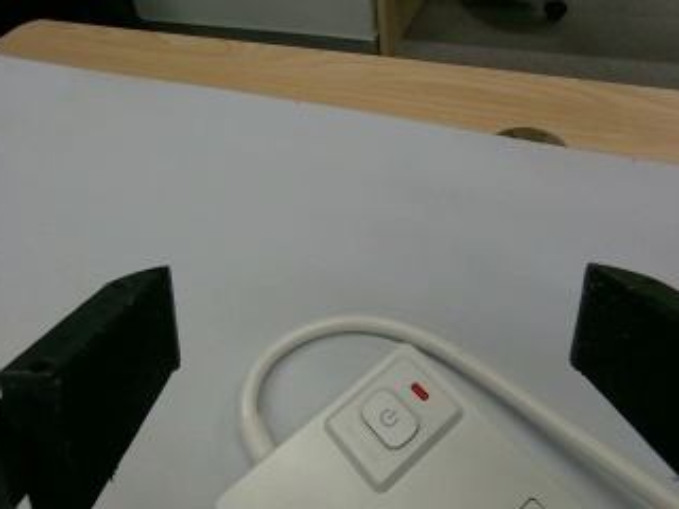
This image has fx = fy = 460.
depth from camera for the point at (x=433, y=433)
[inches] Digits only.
5.8
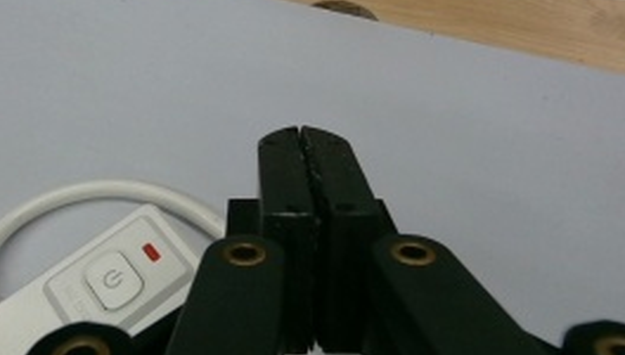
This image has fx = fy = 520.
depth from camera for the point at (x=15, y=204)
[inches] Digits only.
7.7
